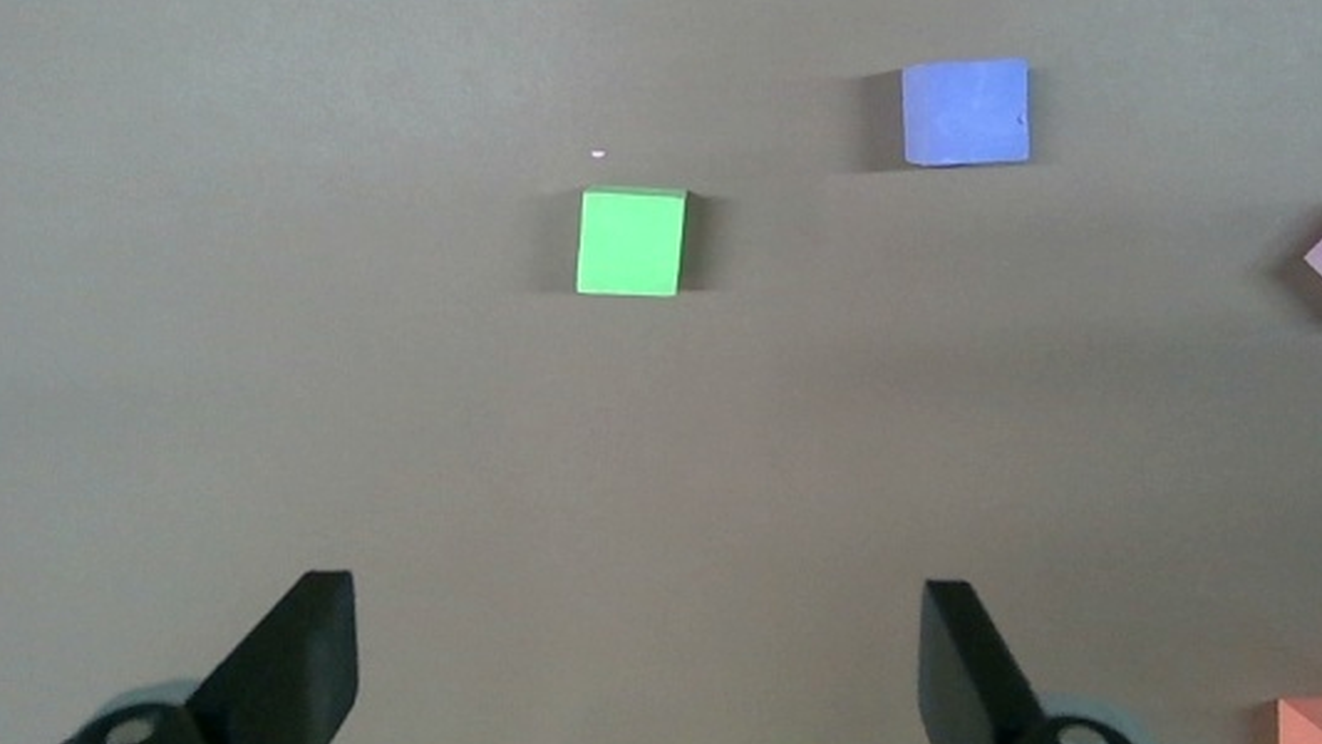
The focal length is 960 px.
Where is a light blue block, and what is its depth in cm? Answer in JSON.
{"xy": [966, 107], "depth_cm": 55.5}
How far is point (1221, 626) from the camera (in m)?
0.662
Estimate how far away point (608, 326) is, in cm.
63.5
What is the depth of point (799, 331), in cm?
63.5
